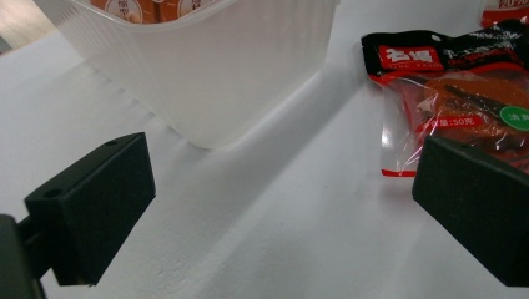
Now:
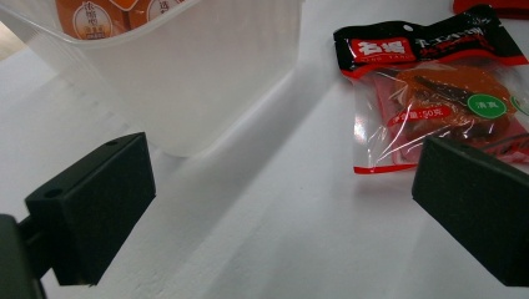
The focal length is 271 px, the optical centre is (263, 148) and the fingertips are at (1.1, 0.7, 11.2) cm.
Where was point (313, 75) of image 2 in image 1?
[340, 77]
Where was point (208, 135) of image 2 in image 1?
[235, 128]
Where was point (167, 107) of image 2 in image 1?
[201, 97]
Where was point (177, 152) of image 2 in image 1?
[203, 143]
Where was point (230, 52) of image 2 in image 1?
[266, 49]
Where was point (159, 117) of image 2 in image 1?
[191, 107]
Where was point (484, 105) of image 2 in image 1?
[517, 117]
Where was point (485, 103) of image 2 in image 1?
[518, 116]
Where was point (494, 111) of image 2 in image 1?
[527, 124]
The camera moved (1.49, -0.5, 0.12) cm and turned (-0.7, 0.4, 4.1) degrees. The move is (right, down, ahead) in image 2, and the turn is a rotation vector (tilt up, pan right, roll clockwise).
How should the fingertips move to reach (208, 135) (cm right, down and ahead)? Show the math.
Match in image 1: (235, 128)
Lens distortion: small
Without the rotation = (235, 128) rotated by (0.7, -0.4, -4.1) degrees = (232, 127)
Shift in x = 232 − 208 = 24 px
Pixels from centre = 232 − 263 = -31 px
Depth = (focal length × move right − pixels from centre × move ahead) ÷ shift = (271 × 1.49 − (-31) × 0.12) ÷ 24 = (403.79 − (-3.72)) ÷ 24 = 407.51 ÷ 24 = 17.0 cm
Right of the camera = (x − centre x) × depth ÷ focal length = (208 − 263) × 17.0 ÷ 271 = -3.5 cm
Down from the camera = (y − centre y) × depth ÷ focal length = (135 − 148) × 17.0 ÷ 271 = -0.8 cm
From the fingertips = (right, down, depth) − fingertips = (-3.5, -0.8, 17.0) − (1.1, 0.7, 11.2) = (-4.6, -1.5, 5.8) cm
Would the fingertips close on that exact spot? no
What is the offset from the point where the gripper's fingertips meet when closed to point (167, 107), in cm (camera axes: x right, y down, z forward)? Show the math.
Match in image 1: (201, 97)
Lens distortion: small
Without the rotation = (201, 97) rotated by (0.7, -0.4, -4.1) degrees = (195, 98)
Shift in x = 195 − 167 = 28 px
Pixels from centre = 195 − 263 = -68 px
Depth = (focal length × move right − pixels from centre × move ahead) ÷ shift = (271 × 1.49 − (-68) × 0.12) ÷ 28 = (403.79 − (-8.16)) ÷ 28 = 411.95 ÷ 28 = 14.7 cm
Right of the camera = (x − centre x) × depth ÷ focal length = (167 − 263) × 14.7 ÷ 271 = -5.2 cm
Down from the camera = (y − centre y) × depth ÷ focal length = (107 − 148) × 14.7 ÷ 271 = -2.2 cm
From the fingertips = (right, down, depth) − fingertips = (-5.2, -2.2, 14.7) − (1.1, 0.7, 11.2) = (-6.3, -2.9, 3.5) cm
Would the fingertips close on that exact spot? no
